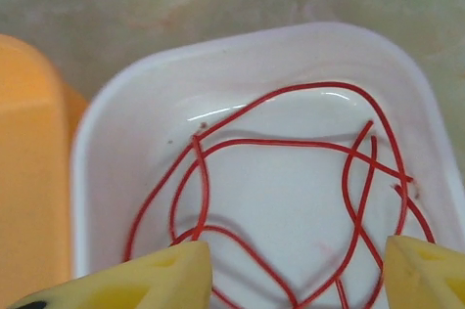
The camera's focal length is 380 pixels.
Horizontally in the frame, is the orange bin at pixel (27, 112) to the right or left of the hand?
left
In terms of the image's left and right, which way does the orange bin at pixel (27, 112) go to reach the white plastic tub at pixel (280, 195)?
right
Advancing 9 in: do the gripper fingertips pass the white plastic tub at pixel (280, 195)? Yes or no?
yes
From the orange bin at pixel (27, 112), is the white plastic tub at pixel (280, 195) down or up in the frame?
down
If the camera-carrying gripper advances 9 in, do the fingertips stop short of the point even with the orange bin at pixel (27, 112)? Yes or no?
no
